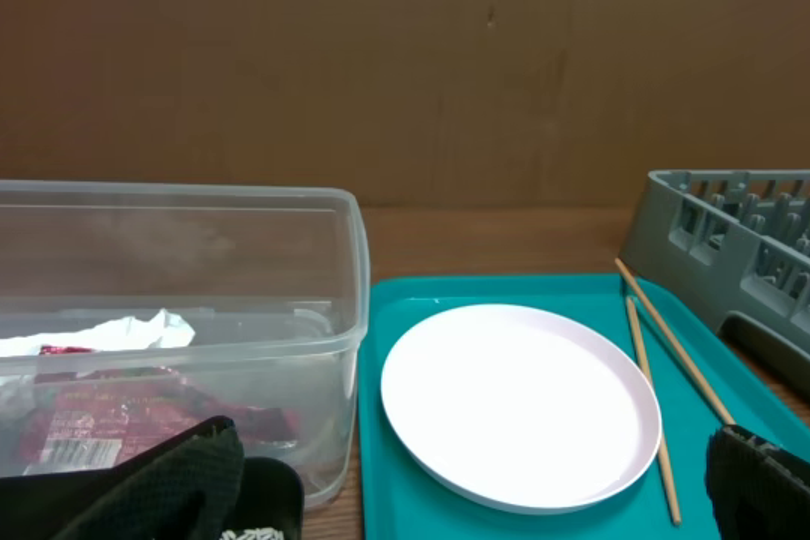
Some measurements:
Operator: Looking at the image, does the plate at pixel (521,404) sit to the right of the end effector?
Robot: Yep
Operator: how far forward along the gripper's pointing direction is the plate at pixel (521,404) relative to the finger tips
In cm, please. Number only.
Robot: 19
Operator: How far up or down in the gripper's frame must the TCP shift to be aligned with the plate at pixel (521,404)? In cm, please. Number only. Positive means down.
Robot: 16
